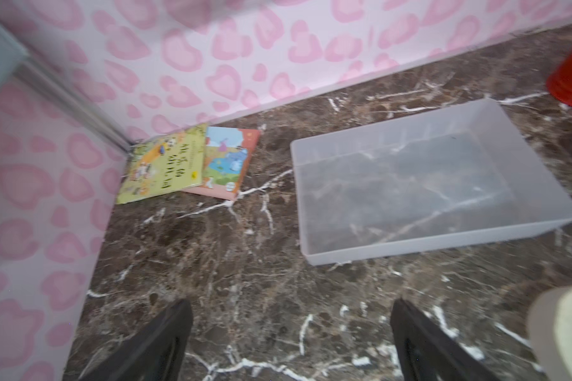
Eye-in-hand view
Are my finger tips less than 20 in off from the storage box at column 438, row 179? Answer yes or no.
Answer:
Yes
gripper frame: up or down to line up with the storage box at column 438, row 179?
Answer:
Down
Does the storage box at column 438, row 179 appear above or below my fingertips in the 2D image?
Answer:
Above
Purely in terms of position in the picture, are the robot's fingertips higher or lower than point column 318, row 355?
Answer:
Higher
